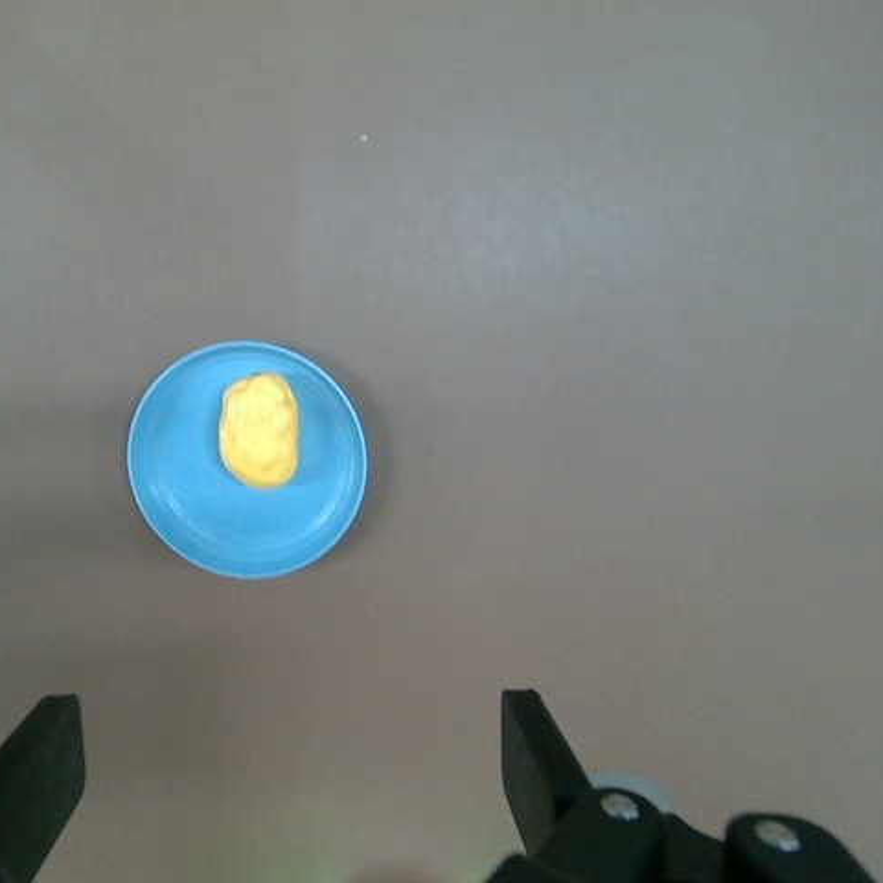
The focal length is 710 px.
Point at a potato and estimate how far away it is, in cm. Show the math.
Location: (260, 435)
Opposite edges: (259, 374), (259, 488)
Span in pixels = 488 − 374 = 114 px
Actual span ≈ 8.9 cm
Depth = focal length × actual span / span in pixels = 710 × 8.9 / 114 = 55.4 cm
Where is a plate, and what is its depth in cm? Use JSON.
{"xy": [319, 506], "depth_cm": 59.8}
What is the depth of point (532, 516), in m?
0.599
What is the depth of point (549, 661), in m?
0.622
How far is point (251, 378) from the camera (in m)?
0.555
